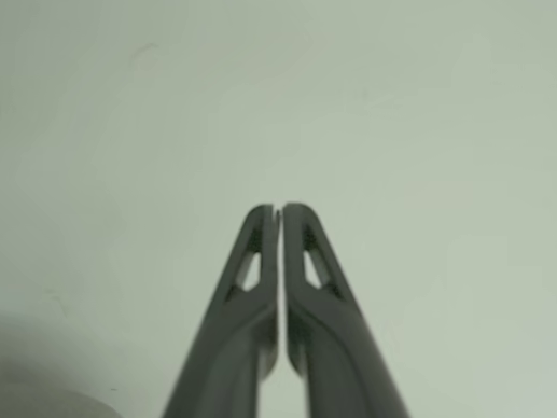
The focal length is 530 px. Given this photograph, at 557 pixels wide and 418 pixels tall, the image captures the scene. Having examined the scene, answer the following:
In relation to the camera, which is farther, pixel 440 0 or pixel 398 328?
pixel 398 328

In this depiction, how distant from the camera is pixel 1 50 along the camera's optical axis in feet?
1.78

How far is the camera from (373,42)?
54.9 cm

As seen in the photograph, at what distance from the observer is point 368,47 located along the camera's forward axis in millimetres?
551

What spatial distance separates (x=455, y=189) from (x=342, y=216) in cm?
14.3

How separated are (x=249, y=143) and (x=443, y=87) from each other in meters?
0.23

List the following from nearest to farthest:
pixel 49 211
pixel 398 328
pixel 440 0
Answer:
pixel 440 0 < pixel 49 211 < pixel 398 328

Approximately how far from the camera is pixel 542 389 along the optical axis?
0.84 meters

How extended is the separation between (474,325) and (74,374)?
0.61 meters

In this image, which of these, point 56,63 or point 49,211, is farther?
point 49,211

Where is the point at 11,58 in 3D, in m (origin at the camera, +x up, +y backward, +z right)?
(0.163, -0.548, -0.290)

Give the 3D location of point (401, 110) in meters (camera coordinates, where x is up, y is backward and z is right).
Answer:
(0.113, -0.592, 0.138)

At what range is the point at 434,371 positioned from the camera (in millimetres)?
826

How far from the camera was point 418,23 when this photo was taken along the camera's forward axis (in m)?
0.54

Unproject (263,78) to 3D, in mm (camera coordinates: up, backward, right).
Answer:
(145, -567, -17)

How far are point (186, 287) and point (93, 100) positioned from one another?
0.29 metres

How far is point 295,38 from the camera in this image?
1.783 feet

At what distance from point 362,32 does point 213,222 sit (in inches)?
11.60

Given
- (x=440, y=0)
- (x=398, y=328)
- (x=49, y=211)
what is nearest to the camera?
(x=440, y=0)

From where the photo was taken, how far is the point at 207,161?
62.3 cm

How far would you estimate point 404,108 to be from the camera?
1.939 ft

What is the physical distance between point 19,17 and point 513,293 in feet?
2.33

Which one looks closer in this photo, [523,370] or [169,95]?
[169,95]
